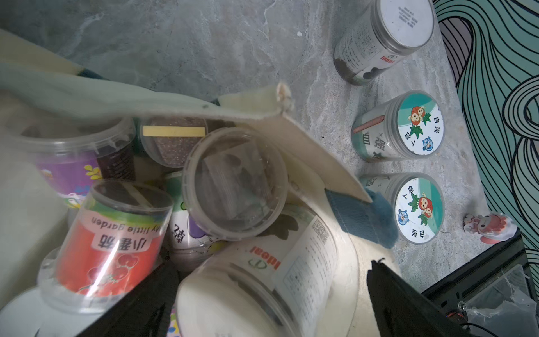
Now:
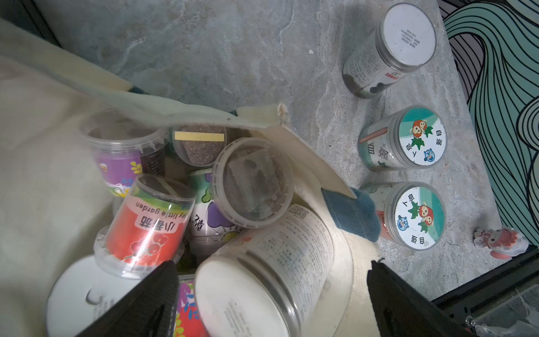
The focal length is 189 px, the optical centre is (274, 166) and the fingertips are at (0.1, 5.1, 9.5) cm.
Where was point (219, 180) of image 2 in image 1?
[190, 180]
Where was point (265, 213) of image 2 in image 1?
[251, 221]
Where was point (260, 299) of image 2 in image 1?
[254, 321]
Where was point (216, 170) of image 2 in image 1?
[188, 167]
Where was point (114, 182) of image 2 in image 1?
[66, 192]
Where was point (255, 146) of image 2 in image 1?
[239, 139]
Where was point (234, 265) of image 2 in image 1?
[221, 282]
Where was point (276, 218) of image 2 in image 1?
[265, 226]
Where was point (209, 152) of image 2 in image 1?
[187, 150]
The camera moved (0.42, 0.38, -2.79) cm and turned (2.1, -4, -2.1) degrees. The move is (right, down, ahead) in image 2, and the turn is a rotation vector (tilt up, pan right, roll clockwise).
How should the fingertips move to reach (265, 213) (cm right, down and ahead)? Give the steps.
In image 1: (251, 221)
Lens distortion: small
Corrected for the turn = (251, 221) rotated by (-2.1, 4, 2.1) degrees = (262, 228)
Parallax in y = 228 − 213 = 15 px
Pixels from centre = 228 − 166 = 62 px
Depth = (focal length × move down − pixels from centre × move ahead) / parallax = (189 × 0.38 − 62 × (-2.79)) / 15 = (71.82 − (-172.98)) / 15 = 244.8 / 15 = 16.3 cm
Right of the camera ≈ -0.7 cm
Down from the camera ≈ 3.7 cm
From the fingertips = (right, down, depth) − fingertips = (-0.7, 3.7, 16.3) − (0.1, 5.1, 9.5) = (-0.8, -1.4, 6.8) cm
Between the fingers? no
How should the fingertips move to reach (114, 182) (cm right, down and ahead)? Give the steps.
In image 1: (66, 192)
Lens distortion: small
Corrected for the turn = (66, 192) rotated by (-2.1, 4, 2.1) degrees = (91, 190)
Parallax in x = 91 − 114 = -23 px
Pixels from centre = 91 − 274 = -183 px
Depth = (focal length × move right − pixels from centre × move ahead) / parallax = (189 × 0.42 − (-183) × (-2.79)) / (-23) = (79.38 − 510.57) / (-23) = -431.19 / (-23) = 18.7 cm
Right of the camera = (x − centre x) × depth / focal length = (114 − 274) × 18.7 / 189 = -15.8 cm
Down from the camera = (y − centre y) × depth / focal length = (182 − 166) × 18.7 / 189 = 1.6 cm
From the fingertips = (right, down, depth) − fingertips = (-15.8, 1.6, 18.7) − (0.1, 5.1, 9.5) = (-15.9, -3.5, 9.2) cm
Between the fingers? no
